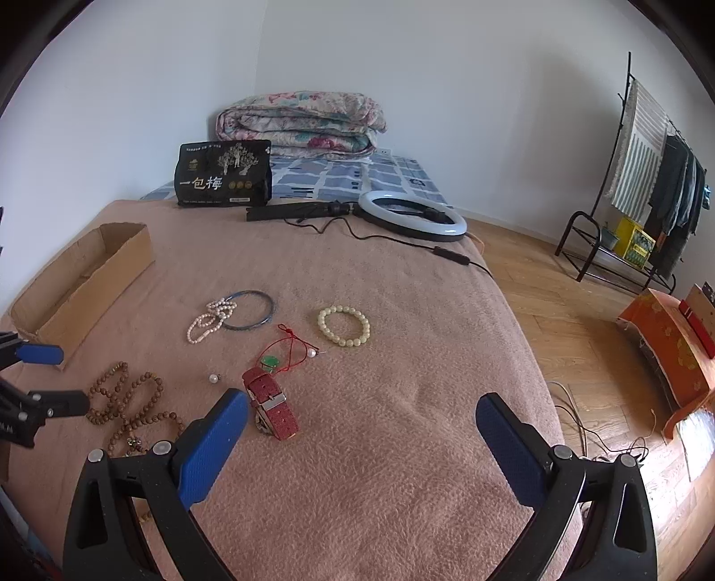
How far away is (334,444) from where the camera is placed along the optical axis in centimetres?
20.4

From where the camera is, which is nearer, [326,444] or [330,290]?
[326,444]

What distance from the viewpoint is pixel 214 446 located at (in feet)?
0.254

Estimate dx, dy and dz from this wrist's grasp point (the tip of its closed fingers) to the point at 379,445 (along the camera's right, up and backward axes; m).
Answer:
(0.015, -0.075, -0.079)

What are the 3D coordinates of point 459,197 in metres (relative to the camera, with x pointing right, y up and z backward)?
(0.647, 0.732, -1.591)

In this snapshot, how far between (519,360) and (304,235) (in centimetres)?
39.3

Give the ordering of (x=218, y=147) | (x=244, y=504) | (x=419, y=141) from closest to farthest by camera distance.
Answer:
(x=244, y=504) < (x=218, y=147) < (x=419, y=141)

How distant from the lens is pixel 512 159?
53.98 inches

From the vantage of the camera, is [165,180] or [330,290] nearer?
[330,290]

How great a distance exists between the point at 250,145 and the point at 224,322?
42.6cm

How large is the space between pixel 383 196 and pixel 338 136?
0.607m

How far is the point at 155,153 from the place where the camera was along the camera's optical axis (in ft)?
2.111

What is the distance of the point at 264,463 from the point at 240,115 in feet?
4.174

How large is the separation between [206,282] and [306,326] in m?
0.166

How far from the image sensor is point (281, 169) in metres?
0.880

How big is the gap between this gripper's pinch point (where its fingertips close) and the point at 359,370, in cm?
13.7

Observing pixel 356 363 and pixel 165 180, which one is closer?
pixel 356 363

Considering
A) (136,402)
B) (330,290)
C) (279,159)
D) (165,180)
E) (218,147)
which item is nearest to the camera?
(136,402)

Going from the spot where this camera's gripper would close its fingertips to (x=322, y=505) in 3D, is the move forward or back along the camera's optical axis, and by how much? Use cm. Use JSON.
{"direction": "forward", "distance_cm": 3.6}

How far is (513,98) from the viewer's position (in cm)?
109.9

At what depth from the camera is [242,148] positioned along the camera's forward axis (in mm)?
480

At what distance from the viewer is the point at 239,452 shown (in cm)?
18.5

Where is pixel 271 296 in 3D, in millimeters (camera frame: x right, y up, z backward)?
(-109, 17, -329)

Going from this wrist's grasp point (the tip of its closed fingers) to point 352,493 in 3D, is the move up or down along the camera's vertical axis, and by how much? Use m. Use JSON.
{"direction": "down", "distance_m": 0.102}

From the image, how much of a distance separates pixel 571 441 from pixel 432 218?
72.4 cm

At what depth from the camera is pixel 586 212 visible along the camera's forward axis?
146.9 centimetres

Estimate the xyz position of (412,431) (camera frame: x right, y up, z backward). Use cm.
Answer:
(4.6, -10.5, -22.1)
